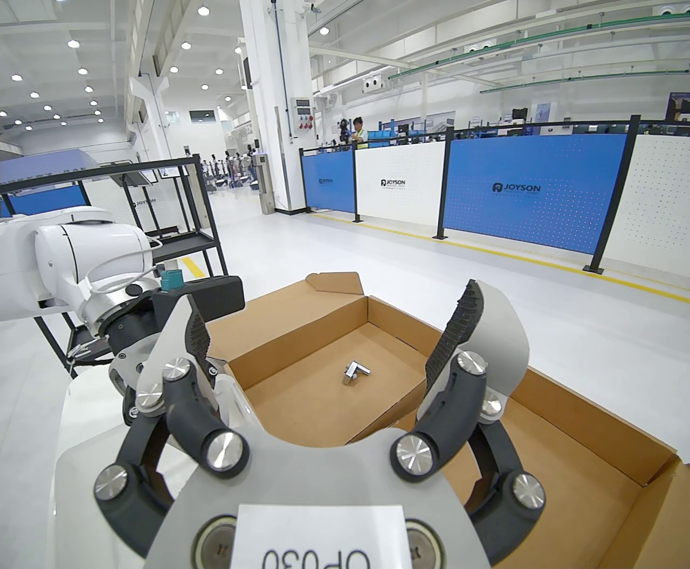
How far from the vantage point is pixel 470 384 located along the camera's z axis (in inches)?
2.82

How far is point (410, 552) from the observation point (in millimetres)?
46

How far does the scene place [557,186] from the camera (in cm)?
183.1

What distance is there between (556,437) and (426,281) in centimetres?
185.7

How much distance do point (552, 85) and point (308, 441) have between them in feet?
18.419

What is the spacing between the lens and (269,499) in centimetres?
5.5

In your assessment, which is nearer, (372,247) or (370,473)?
(370,473)

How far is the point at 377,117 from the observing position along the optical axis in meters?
5.250

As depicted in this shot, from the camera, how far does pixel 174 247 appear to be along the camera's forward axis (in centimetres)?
125.8

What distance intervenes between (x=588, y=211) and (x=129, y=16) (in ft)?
19.142

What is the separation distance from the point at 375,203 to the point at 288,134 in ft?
5.412

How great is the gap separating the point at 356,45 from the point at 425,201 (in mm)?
4387

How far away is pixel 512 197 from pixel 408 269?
1080 millimetres

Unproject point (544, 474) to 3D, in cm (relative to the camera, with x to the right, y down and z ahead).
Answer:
(26.7, 22.8, 28.3)

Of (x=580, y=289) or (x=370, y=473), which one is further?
(x=580, y=289)

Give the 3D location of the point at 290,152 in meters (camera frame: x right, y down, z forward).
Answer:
(-0.473, -1.899, 3.785)

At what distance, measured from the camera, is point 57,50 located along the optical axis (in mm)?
3582

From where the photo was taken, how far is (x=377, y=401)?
401 mm

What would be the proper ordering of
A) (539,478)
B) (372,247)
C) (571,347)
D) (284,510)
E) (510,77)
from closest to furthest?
(284,510)
(539,478)
(571,347)
(372,247)
(510,77)

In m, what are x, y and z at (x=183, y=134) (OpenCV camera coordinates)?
(-2.585, -2.766, 4.824)

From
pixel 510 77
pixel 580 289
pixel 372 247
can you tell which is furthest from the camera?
pixel 510 77

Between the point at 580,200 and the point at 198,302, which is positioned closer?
the point at 198,302

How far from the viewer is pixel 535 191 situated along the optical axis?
6.408 ft
